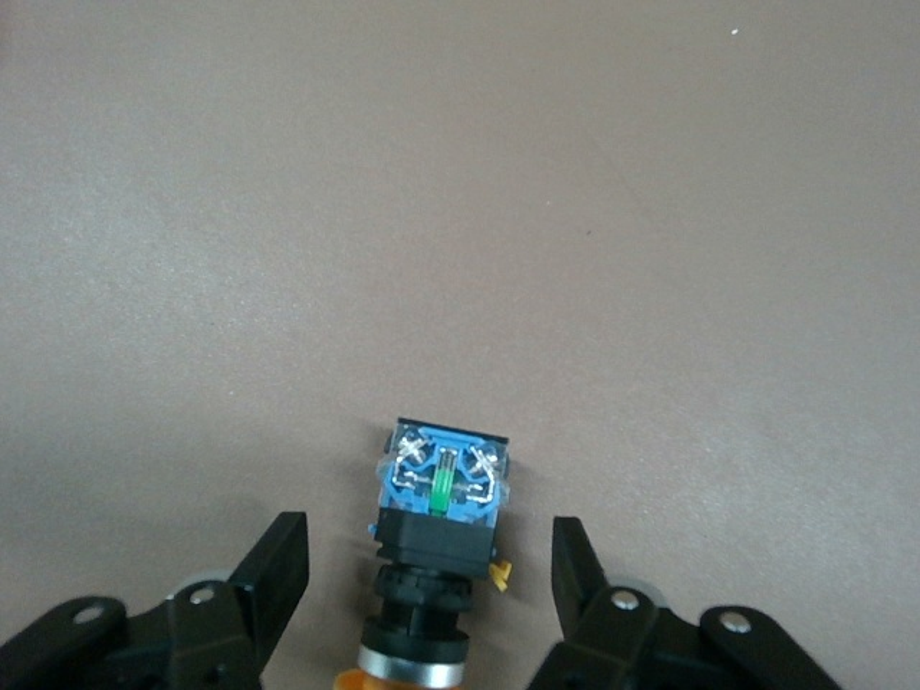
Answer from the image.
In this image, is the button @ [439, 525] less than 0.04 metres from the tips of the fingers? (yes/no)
yes
